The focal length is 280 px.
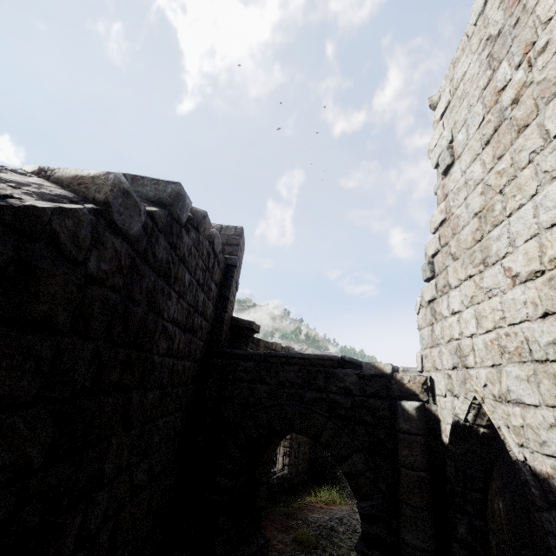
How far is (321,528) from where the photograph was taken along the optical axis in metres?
9.78

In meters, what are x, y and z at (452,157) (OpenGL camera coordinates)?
(2.98, 2.06, -4.76)

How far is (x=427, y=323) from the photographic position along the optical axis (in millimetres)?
5469

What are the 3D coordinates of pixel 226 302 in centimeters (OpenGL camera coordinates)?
(-142, -68, -765)

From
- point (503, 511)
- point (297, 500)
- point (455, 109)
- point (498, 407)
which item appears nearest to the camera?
point (498, 407)

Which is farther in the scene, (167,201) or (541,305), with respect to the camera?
(167,201)

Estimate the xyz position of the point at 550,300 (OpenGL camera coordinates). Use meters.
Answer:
(2.61, -0.21, -2.67)

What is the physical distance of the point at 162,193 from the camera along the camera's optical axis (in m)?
3.71

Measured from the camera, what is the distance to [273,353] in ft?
21.5

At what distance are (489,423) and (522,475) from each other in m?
0.98

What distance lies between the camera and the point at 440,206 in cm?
509

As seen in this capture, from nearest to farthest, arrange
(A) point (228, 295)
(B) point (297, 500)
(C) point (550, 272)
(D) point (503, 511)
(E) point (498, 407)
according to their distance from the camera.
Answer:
(C) point (550, 272) → (E) point (498, 407) → (D) point (503, 511) → (A) point (228, 295) → (B) point (297, 500)

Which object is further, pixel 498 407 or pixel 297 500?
pixel 297 500

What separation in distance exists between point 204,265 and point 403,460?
5030 mm

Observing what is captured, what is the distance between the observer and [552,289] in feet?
8.68

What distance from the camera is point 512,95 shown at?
3.38 m

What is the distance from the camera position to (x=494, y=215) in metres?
3.59

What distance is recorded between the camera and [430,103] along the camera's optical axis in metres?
5.70

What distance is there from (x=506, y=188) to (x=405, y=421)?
3889 mm

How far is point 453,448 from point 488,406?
1302 mm

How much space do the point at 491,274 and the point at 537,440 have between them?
1864mm

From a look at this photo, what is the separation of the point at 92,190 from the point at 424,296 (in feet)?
18.5

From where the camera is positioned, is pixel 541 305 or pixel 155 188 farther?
pixel 155 188
